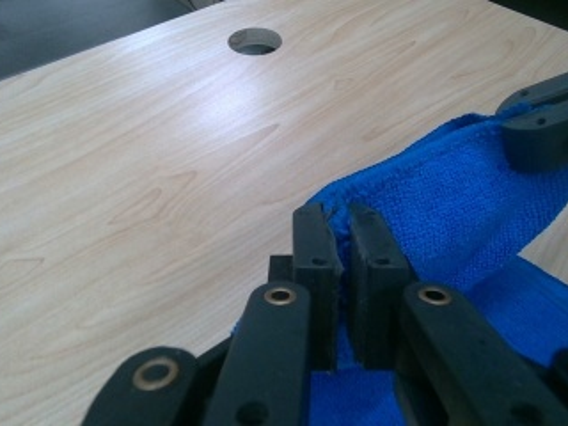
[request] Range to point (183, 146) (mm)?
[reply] 268 millimeters
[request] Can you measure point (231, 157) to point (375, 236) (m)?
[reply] 0.191 meters
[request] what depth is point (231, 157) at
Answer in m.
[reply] 0.262 meters
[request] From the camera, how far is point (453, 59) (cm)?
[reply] 34.1 centimeters
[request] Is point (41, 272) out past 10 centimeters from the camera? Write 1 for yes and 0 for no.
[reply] 1
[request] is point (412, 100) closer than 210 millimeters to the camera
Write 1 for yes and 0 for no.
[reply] 0
